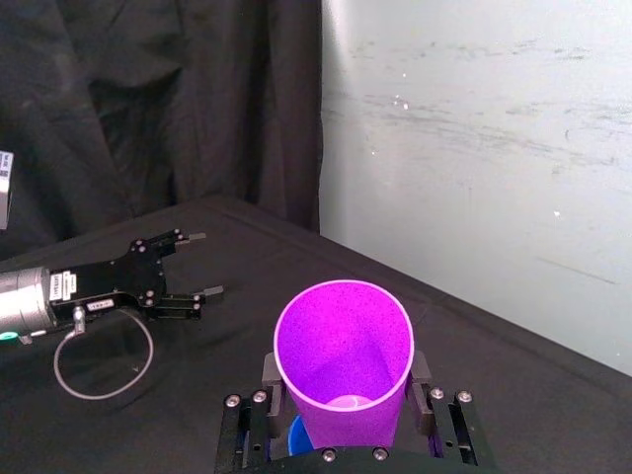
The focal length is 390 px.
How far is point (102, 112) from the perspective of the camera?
2.247 ft

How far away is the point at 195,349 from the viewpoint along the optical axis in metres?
0.456

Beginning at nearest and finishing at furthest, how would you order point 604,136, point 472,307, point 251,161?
point 472,307, point 604,136, point 251,161

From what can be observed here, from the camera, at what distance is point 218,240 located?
69.5 cm

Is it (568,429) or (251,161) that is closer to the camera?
(568,429)

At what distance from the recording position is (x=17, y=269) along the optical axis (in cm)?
63.7

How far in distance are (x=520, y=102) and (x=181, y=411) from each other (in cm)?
64.8

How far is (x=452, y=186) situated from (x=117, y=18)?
0.670 metres

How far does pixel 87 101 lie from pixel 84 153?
91mm

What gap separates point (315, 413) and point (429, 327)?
0.348m

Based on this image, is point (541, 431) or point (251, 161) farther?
point (251, 161)

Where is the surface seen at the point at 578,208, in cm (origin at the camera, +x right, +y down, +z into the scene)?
(40.8, -5.4, 60.9)

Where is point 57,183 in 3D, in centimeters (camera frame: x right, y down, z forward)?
(-47.0, -10.8, 69.1)

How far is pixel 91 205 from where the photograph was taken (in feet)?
2.431

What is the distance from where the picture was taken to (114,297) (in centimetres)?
35.9

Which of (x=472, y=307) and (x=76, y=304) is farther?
(x=472, y=307)

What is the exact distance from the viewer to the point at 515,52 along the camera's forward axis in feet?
1.962

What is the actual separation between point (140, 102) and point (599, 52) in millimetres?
744

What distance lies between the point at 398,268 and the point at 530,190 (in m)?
0.377

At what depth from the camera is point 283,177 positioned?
94.3cm

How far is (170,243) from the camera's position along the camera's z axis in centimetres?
41.6

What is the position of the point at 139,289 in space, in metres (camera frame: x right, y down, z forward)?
(-0.168, 0.044, 0.362)

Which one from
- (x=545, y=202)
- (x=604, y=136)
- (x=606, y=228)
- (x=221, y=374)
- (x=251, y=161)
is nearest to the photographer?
(x=221, y=374)
